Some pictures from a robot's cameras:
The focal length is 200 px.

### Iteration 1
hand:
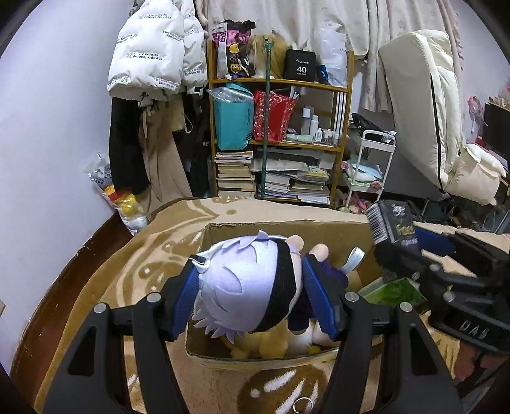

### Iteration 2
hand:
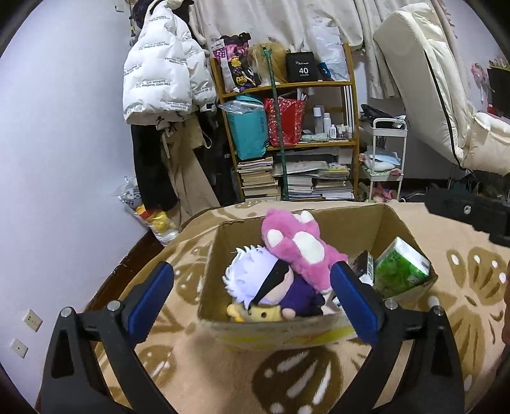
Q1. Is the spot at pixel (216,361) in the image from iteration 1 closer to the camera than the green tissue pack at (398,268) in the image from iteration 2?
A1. yes

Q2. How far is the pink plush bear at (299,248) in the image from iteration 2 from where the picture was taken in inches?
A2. roughly 8.3 in

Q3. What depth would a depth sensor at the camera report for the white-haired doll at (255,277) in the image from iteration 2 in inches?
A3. roughly 7.3 in

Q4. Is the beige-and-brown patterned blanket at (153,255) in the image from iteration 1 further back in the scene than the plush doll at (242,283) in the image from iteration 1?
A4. yes

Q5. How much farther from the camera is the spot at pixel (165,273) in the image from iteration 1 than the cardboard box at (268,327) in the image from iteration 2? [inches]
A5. 6.4 in

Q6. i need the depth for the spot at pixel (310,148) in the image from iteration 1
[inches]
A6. roughly 39.5 in

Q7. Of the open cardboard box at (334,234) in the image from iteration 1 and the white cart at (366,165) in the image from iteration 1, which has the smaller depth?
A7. the open cardboard box

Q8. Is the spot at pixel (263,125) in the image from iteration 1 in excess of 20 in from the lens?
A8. yes

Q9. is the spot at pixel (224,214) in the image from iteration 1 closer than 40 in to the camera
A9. yes

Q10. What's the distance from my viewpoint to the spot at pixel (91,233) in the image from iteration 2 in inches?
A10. roughly 30.0 in

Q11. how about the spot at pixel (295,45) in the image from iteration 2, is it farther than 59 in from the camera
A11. no

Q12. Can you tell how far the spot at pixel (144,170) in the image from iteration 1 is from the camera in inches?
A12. roughly 33.7 in

